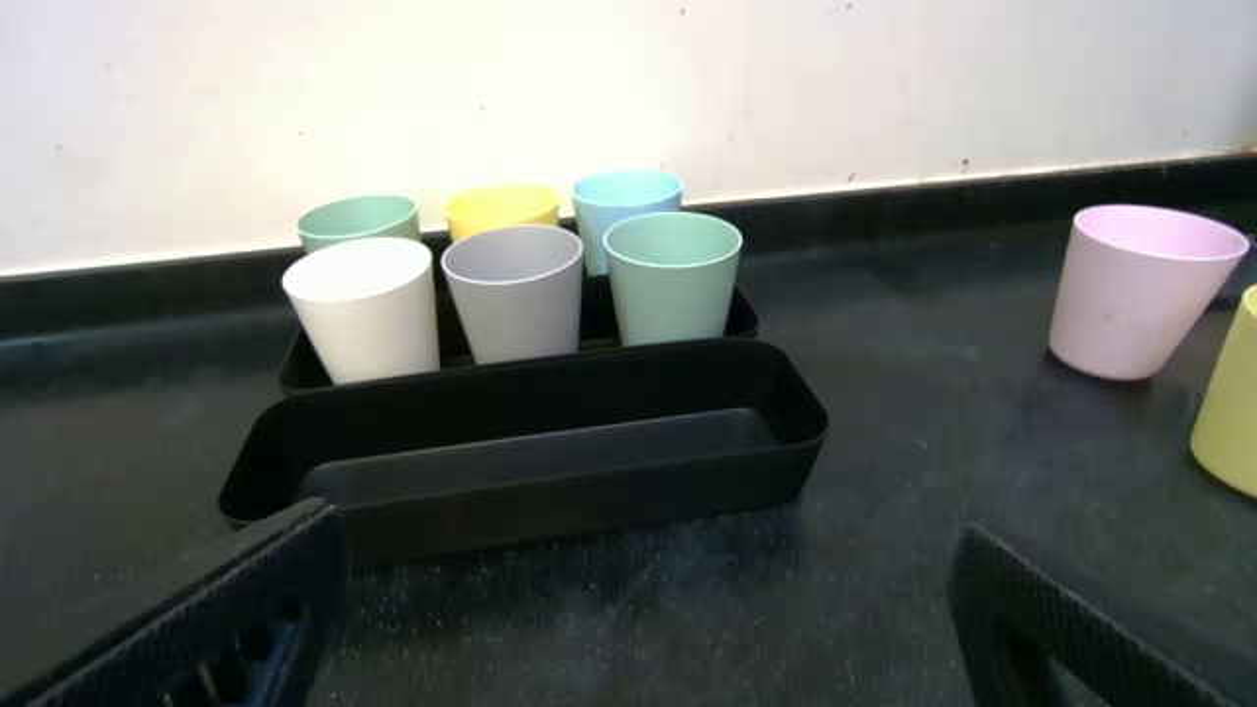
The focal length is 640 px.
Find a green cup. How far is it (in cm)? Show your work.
Location: (674, 248)
Edges: (611, 282), (734, 270)
Span in the image = √((734 − 611)² + (282 − 270)²) = 124 px
Actual span ≈ 6.6 cm
Depth = focal length × actual span ÷ span in the image = 640 × 6.6 ÷ 124 = 34.1 cm
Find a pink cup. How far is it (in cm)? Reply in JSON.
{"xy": [1149, 256], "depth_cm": 31.8}
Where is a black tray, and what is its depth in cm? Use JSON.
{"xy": [582, 442], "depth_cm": 34.2}
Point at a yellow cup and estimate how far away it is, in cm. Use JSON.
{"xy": [491, 207], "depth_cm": 42.8}
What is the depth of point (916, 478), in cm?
30.9
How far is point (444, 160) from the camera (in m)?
0.450
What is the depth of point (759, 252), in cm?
51.0
